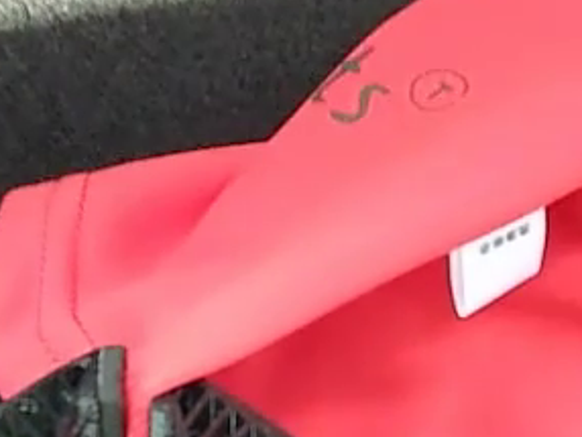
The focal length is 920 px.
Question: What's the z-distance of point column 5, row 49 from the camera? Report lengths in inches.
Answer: About 7.9 in.

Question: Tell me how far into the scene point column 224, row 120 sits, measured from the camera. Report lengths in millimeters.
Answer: About 202 mm.

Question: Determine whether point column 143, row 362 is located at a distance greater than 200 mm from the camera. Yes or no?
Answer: No.

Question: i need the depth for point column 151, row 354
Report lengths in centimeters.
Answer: Estimated at 13.7 cm.

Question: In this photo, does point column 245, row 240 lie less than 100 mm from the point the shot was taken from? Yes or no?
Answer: No.

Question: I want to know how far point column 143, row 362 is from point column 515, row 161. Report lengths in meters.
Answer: ~0.065 m

